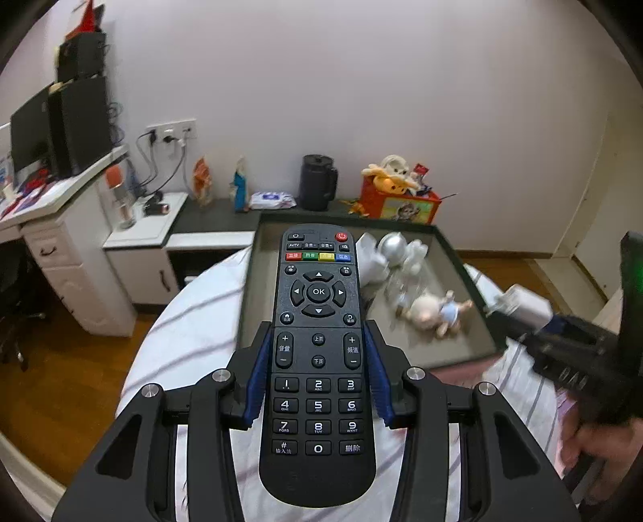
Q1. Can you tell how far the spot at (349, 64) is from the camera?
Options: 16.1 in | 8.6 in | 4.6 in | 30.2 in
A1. 30.2 in

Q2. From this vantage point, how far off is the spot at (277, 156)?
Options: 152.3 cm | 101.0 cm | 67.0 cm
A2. 101.0 cm

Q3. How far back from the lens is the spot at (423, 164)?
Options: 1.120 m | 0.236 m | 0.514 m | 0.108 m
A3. 1.120 m

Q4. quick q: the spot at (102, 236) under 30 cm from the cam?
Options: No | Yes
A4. No

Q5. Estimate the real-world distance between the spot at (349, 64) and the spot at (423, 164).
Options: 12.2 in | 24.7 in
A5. 24.7 in

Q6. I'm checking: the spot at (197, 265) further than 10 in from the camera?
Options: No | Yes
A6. Yes

